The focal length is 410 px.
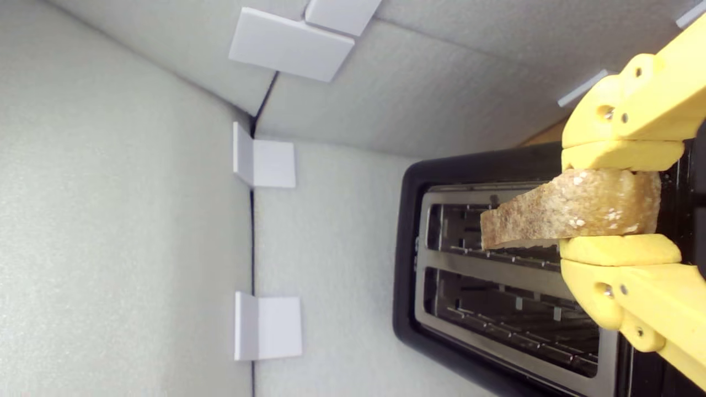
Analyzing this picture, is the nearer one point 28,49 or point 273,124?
point 28,49

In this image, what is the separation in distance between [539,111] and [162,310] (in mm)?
581

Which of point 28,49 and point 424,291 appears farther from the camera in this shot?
point 424,291

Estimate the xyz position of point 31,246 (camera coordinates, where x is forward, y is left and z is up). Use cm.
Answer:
(31.0, 23.3, -3.2)

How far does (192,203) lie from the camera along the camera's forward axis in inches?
18.59

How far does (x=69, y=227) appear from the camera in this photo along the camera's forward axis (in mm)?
340

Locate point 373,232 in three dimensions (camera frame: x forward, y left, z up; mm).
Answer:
(653, -52, -45)

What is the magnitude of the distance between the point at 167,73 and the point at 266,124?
6.56 inches

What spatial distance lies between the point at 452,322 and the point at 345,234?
221 millimetres

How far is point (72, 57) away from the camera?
39.4cm

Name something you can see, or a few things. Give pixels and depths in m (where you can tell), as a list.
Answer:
- toaster (407, 248): 0.533 m
- bread (568, 212)

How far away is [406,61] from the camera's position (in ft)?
1.681

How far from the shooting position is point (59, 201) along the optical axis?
0.339 m

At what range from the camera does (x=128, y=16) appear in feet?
1.396

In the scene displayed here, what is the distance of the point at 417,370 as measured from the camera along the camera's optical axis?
1.962 ft

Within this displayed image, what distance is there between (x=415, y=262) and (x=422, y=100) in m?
0.234

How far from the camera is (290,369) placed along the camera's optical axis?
53.7 centimetres
